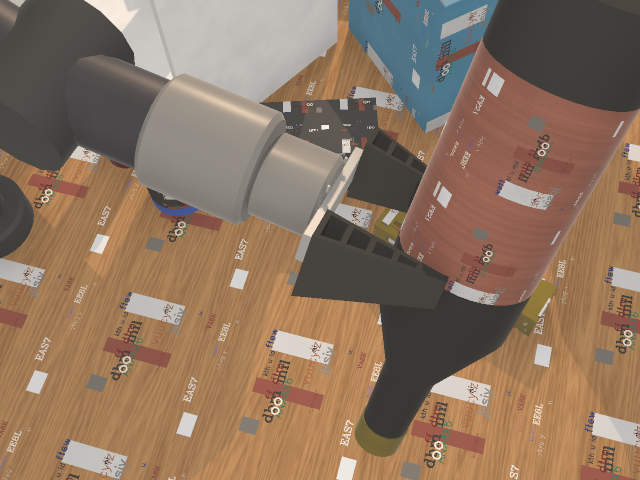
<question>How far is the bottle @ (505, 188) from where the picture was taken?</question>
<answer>I'd estimate 35 centimeters.</answer>
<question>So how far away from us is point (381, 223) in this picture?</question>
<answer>Roughly 78 centimeters from the viewpoint.</answer>
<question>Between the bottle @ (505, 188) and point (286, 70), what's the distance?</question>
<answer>It's about 58 centimeters.</answer>
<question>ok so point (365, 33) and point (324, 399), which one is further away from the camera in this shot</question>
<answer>Point (365, 33) is farther.</answer>
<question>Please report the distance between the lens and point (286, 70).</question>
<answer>Its depth is about 89 centimeters.</answer>
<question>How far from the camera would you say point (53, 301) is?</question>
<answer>Approximately 79 centimeters.</answer>
